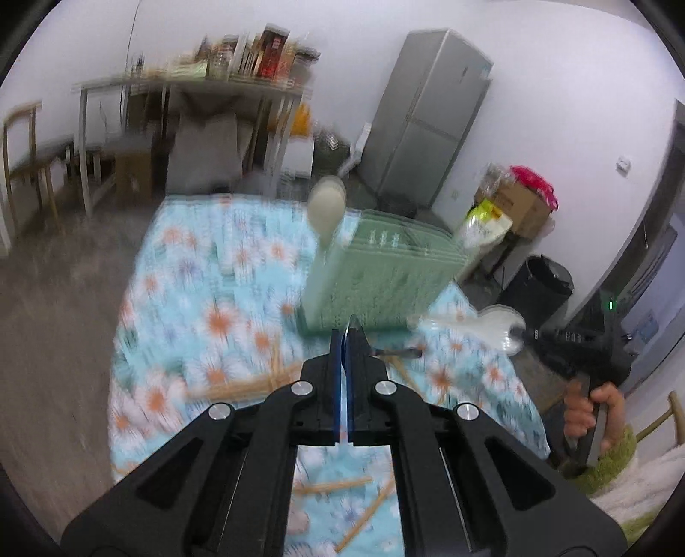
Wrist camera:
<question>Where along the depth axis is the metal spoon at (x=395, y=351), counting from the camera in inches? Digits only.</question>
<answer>13</answer>
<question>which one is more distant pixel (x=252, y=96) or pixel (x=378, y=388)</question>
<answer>pixel (x=252, y=96)</answer>
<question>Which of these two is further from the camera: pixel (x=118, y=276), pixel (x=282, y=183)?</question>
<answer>pixel (x=282, y=183)</answer>
